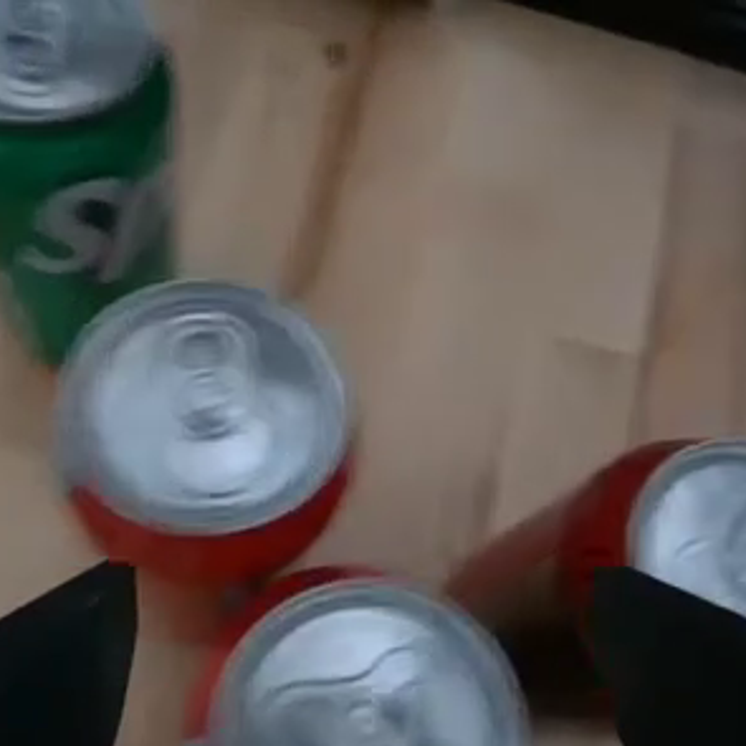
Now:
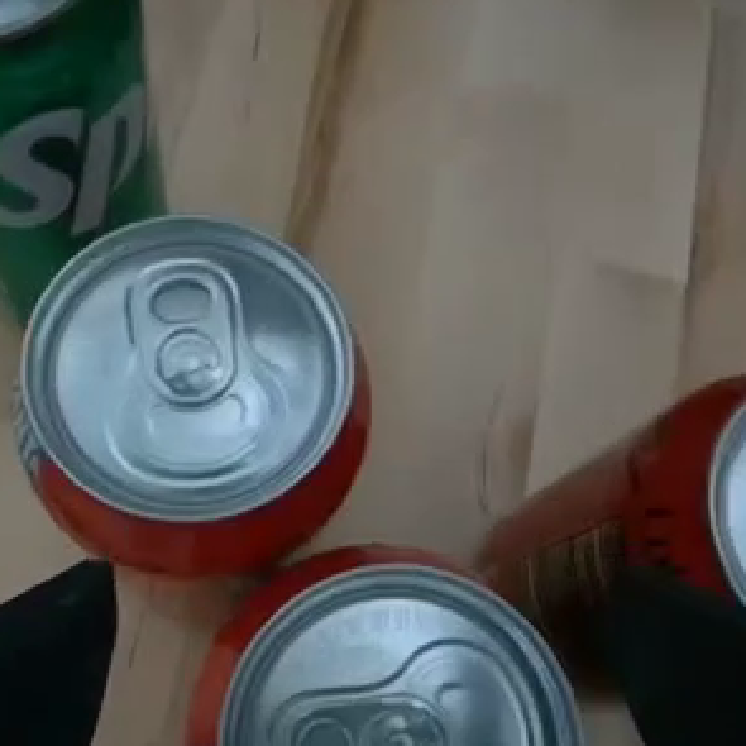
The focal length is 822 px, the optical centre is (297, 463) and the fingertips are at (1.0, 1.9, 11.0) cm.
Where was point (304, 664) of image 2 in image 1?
[290, 659]
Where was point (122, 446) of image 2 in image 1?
[145, 468]
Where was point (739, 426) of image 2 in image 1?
[661, 483]
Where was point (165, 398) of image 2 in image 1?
[186, 430]
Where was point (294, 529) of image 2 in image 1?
[285, 548]
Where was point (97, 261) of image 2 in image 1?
[133, 311]
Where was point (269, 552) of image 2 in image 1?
[264, 566]
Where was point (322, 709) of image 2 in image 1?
[303, 697]
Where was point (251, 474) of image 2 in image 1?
[253, 498]
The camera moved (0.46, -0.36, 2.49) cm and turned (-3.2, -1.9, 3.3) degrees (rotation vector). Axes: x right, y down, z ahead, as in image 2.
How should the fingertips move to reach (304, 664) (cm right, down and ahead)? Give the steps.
Same point in image 1: (290, 659)
Lens distortion: small
With the camera's turn undone = (290, 659) rotated by (3.2, 1.9, -3.3) degrees = (327, 610)
Shift in y = 610 - 664 = -54 px
Pixels from centre = 610 - 463 = 147 px
Depth = (focal length * move down - pixels from centre * move ahead) / shift = (822 * (-0.36) - 147 * 2.49) / (-54) = (-295.92 - 366.03) / (-54) = -661.95 / (-54) = 12.3 cm
Right of the camera = (x - centre x) * depth / focal length = (304 - 297) * 12.3 / 822 = 0.1 cm
Down from the camera = (y - centre y) * depth / focal length = (664 - 463) * 12.3 / 822 = 3.0 cm
Offset = (right, down, depth) - fingertips = (0.1, 3.0, 12.3) - (1.0, 1.9, 11.0) = (-0.9, 1.1, 1.3) cm
Between the fingers? maybe
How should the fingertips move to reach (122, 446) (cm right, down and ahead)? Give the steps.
Same point in image 1: (145, 468)
Lens distortion: small
With the camera's turn undone = (145, 468) rotated by (3.2, 1.9, -3.3) degrees = (172, 430)
Shift in x = 172 - 122 = 50 px
Pixels from centre = 172 - 297 = -125 px
Depth = (focal length * move right - pixels from centre * move ahead) / shift = (822 * 0.46 - (-125) * 2.49) / 50 = (378.12 - (-311.25)) / 50 = 689.37 / 50 = 13.8 cm
Right of the camera = (x - centre x) * depth / focal length = (122 - 297) * 13.8 / 822 = -2.9 cm
Down from the camera = (y - centre y) * depth / focal length = (446 - 463) * 13.8 / 822 = -0.3 cm
Offset = (right, down, depth) - fingertips = (-2.9, -0.3, 13.8) - (1.0, 1.9, 11.0) = (-3.9, -2.2, 2.8) cm
Between the fingers? no
